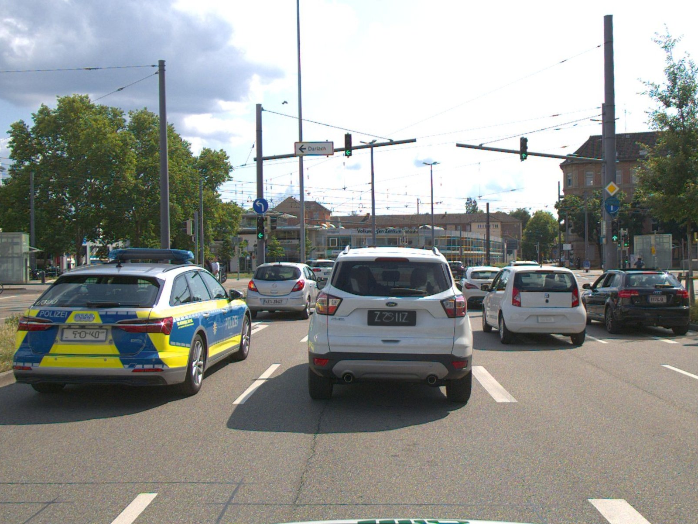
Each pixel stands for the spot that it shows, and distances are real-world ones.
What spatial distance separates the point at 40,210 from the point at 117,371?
76738 millimetres

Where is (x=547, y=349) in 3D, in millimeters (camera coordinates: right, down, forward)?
(3614, 1518, 12725)

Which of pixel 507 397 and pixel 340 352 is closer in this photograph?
pixel 340 352

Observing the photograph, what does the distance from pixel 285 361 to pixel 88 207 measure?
75.3m

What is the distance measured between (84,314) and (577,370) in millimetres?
6746

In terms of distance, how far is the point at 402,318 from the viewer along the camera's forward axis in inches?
275

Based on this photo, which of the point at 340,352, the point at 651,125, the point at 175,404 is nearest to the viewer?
the point at 340,352

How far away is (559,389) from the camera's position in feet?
28.7

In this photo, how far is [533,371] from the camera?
32.9ft

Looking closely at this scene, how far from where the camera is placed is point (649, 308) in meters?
14.8

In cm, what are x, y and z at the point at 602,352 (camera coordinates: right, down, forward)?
(445, 151, 1223)

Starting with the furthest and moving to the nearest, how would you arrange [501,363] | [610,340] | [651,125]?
1. [651,125]
2. [610,340]
3. [501,363]

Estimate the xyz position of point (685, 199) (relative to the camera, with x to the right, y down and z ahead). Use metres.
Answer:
(8.98, -1.58, 18.46)

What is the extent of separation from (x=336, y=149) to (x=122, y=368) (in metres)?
20.9

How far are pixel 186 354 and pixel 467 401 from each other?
10.1 feet

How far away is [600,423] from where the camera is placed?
6756mm

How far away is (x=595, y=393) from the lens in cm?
838

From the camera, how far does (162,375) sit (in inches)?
284

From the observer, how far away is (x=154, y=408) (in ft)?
24.2

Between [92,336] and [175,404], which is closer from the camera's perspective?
[92,336]

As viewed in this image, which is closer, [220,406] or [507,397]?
[220,406]

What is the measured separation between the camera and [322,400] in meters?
7.63

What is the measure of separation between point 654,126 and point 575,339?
7.54 m
